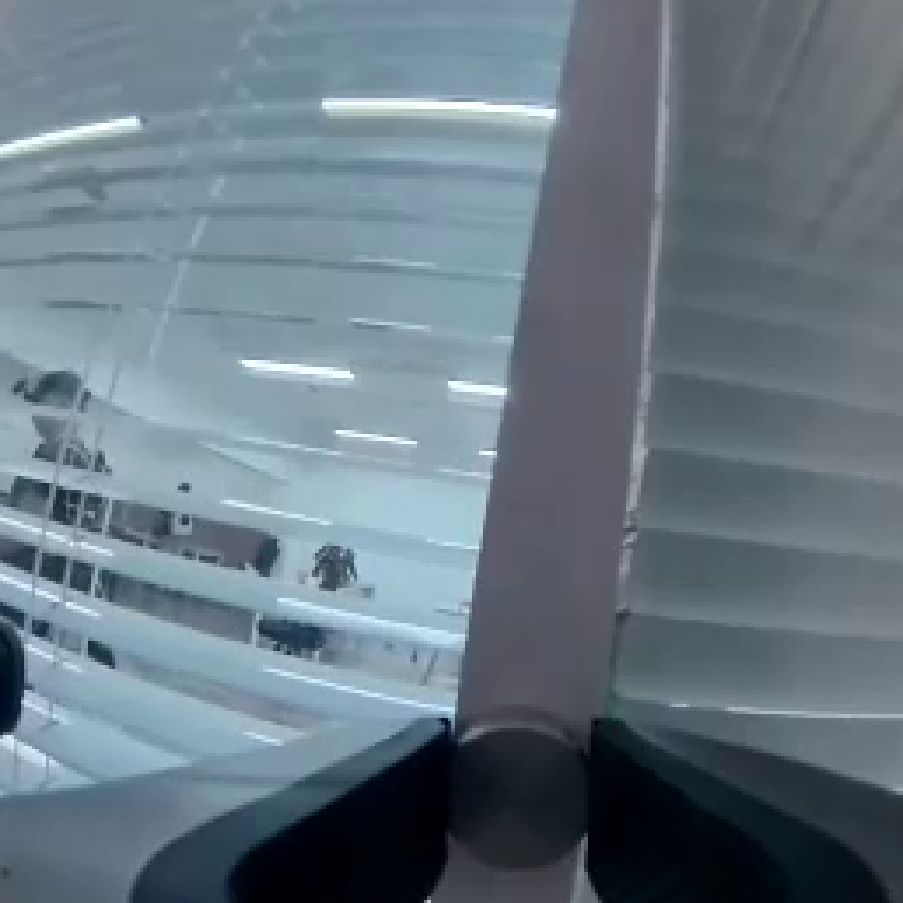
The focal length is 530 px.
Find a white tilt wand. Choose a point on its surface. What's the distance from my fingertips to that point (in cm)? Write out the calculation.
Where the fingertips would meet: at (486, 713), depth ~ 10.7 cm
White tilt wand: at (547, 421), depth ~ 11.5 cm
Forward = object depth - fingertip depth = 11.5 - 10.7 = 0.8 cm
Right of the fingertips ~ 1.3 cm
Down from the fingertips ~ -6.2 cm
Total distance = sqrt(forward**2 + right**2 + down**2) = sqrt(0.8**2 + 1.3**2 + (-6.2)**2) = 6.4 cm
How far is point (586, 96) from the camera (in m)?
0.13
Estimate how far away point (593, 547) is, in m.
0.11
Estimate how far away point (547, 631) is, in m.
0.11
